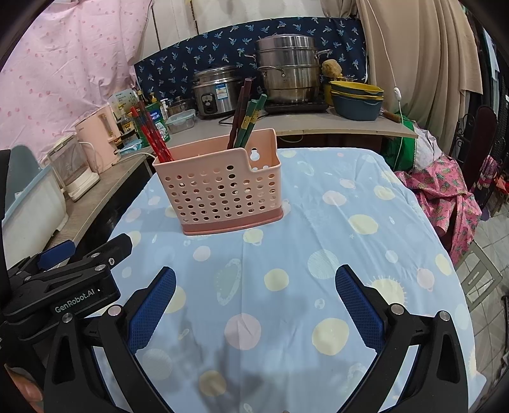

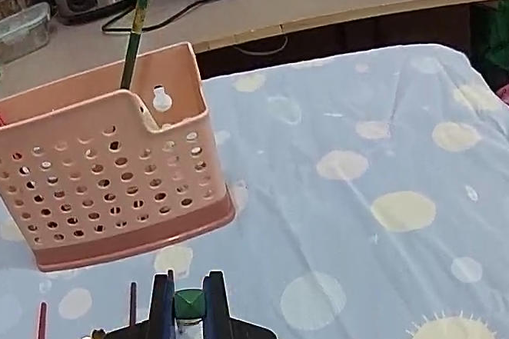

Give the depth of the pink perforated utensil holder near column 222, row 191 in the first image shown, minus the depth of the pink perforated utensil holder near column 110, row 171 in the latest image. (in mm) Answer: -74
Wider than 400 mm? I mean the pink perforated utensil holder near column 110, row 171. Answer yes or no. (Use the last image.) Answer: No.
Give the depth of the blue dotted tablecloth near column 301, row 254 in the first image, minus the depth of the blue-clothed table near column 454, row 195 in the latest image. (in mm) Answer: -71
